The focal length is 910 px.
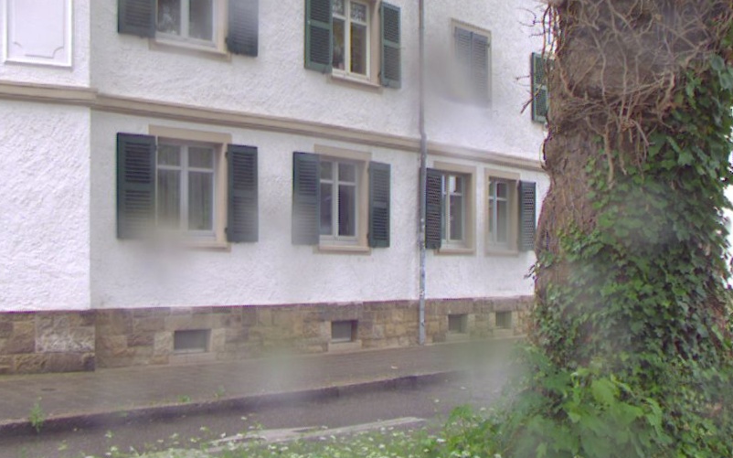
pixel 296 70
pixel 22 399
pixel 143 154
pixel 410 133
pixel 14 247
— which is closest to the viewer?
pixel 22 399

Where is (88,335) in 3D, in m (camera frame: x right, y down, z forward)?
(-3.90, 1.43, 12.31)

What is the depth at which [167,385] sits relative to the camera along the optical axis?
11.1 m

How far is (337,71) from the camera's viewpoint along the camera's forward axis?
16451 mm

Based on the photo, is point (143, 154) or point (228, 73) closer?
point (143, 154)

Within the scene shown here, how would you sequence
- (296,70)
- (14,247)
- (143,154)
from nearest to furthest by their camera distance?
(14,247)
(143,154)
(296,70)

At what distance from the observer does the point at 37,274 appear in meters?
12.1

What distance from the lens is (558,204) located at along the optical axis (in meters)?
5.21

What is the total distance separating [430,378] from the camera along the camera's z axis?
13.4 meters

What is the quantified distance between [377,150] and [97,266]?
622 centimetres

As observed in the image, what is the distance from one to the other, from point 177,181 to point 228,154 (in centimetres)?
93

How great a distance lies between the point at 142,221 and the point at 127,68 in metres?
2.21

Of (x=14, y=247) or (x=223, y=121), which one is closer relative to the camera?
(x=14, y=247)

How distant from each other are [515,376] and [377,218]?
12.5m

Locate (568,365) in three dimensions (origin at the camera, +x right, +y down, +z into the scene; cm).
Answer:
(105, 69, 491)

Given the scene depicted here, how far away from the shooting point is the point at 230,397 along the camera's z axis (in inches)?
421

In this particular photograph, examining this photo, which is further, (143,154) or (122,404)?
(143,154)

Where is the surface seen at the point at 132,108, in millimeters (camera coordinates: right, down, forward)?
(-3488, -1732, 13231)

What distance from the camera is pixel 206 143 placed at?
14.3 meters

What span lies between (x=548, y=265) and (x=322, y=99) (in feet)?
36.9

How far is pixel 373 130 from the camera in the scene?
55.4 feet

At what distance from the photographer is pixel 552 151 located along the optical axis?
528cm

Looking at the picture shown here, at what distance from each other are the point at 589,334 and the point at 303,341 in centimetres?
1077
